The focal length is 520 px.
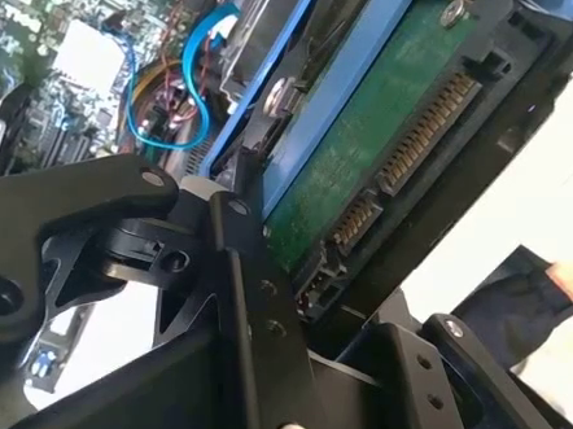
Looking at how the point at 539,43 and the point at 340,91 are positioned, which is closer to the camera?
the point at 539,43

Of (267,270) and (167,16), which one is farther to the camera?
(167,16)

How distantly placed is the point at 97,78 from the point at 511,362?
62.4cm

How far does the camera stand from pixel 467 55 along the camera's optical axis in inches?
3.68

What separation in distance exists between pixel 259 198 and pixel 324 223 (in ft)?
0.087

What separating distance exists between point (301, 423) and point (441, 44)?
7.4 centimetres

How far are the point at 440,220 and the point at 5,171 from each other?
1.405 ft

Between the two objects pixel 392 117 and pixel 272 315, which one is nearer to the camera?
pixel 272 315

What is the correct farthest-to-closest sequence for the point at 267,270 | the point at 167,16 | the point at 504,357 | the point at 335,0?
the point at 504,357, the point at 167,16, the point at 335,0, the point at 267,270

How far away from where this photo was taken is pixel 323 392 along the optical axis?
89mm

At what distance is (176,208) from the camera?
11.5 cm

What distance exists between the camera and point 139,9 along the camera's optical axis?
374 millimetres

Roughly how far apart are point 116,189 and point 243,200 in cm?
3.6

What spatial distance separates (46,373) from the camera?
0.423 metres

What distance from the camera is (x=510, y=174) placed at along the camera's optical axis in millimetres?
482

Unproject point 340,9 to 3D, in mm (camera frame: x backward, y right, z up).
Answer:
(-155, 16, 62)

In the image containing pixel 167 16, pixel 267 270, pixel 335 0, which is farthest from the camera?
pixel 167 16

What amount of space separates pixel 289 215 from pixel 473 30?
0.059 m

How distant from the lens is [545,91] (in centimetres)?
8.9

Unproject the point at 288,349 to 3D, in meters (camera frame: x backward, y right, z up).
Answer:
(-0.081, 0.000, -0.021)

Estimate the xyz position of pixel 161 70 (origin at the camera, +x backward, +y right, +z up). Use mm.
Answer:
(-345, -85, 98)

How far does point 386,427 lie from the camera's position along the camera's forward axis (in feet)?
0.288

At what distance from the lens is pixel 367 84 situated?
0.394ft
